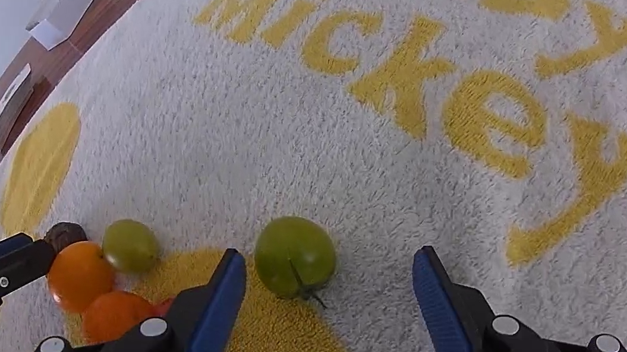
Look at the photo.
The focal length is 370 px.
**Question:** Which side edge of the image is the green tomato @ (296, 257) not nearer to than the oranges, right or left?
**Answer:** left

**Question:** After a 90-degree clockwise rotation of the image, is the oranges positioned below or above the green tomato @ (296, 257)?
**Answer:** above

